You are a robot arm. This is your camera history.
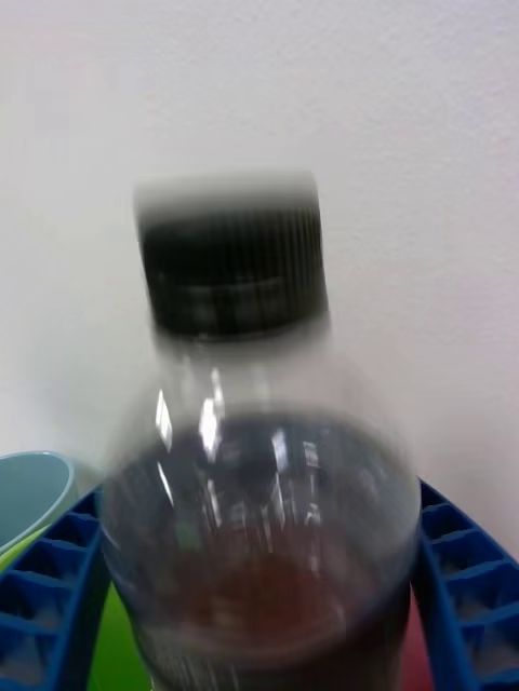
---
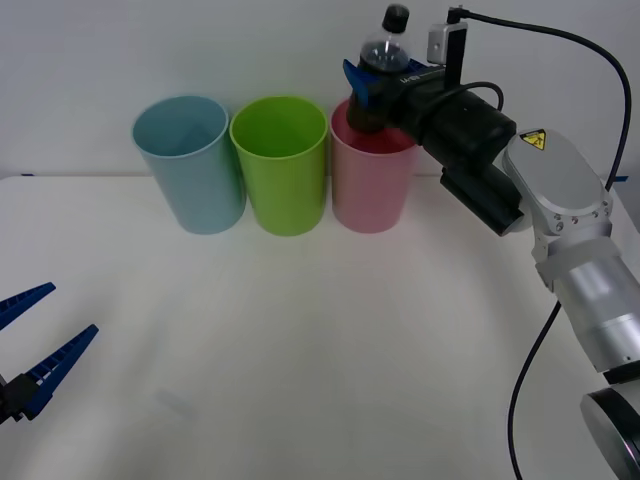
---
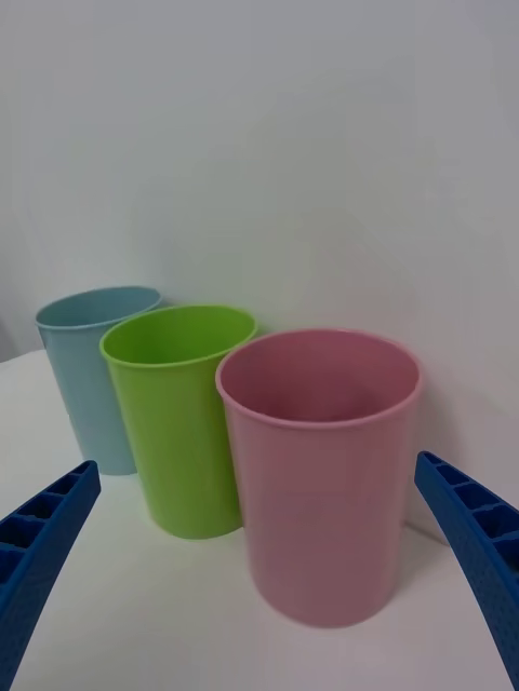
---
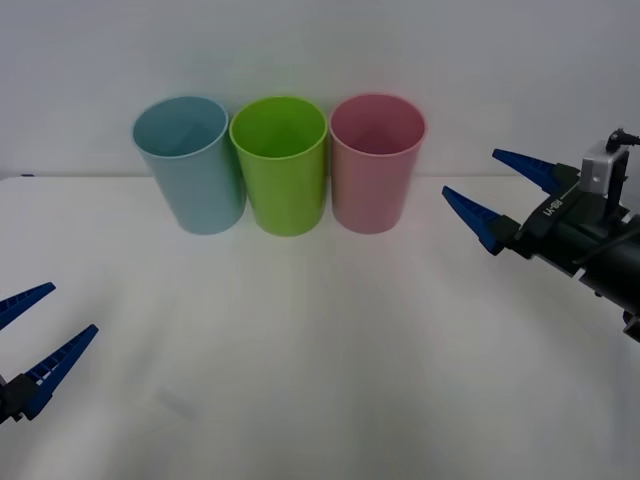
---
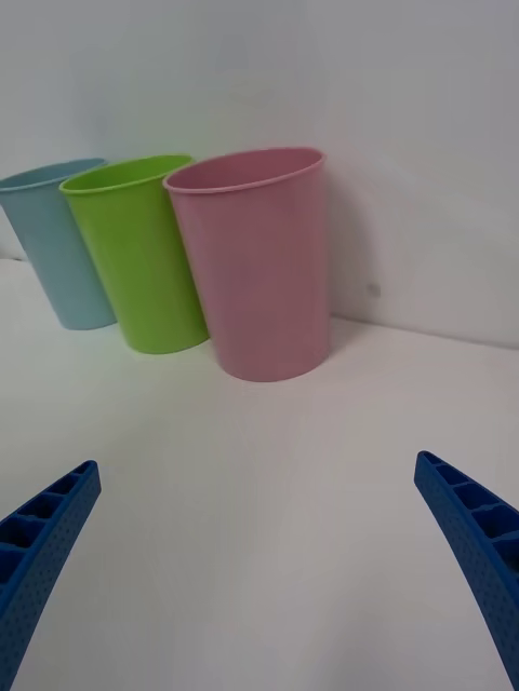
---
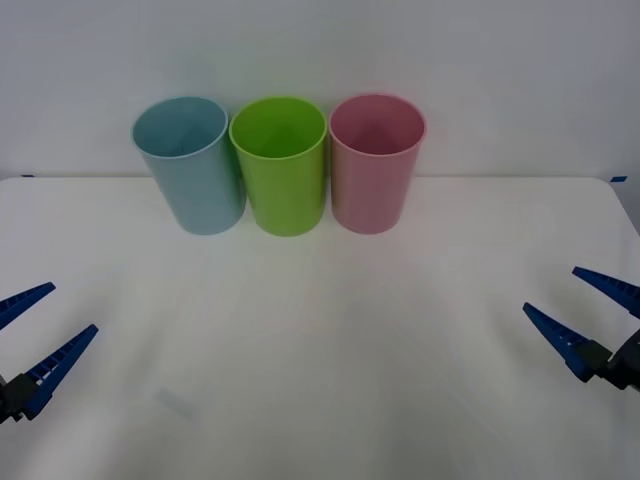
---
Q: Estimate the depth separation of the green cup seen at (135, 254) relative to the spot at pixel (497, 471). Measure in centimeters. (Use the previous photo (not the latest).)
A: 14.1 cm
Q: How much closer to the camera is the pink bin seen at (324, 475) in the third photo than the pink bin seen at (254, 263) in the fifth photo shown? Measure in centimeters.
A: 10.9 cm
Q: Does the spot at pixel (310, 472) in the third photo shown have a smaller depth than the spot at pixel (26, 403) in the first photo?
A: yep
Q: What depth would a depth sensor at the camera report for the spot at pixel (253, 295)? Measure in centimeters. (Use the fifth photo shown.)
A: 42.7 cm
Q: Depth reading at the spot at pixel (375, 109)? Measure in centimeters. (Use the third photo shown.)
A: 33.6 cm
